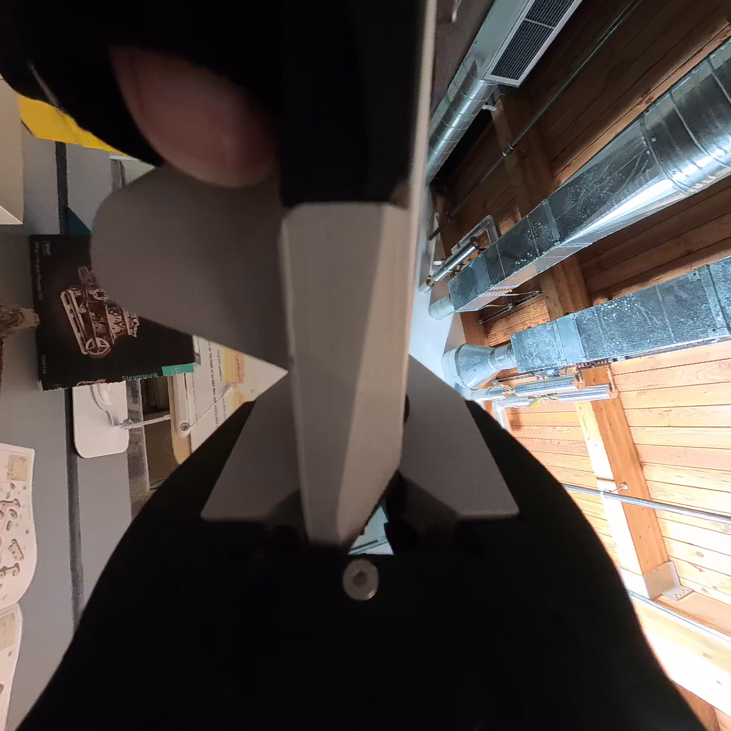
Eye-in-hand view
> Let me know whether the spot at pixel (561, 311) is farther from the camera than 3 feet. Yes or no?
Yes.
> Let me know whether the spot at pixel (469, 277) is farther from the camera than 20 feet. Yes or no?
No.
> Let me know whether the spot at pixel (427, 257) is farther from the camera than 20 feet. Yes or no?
No.
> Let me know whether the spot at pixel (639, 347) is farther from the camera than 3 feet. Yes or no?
Yes.
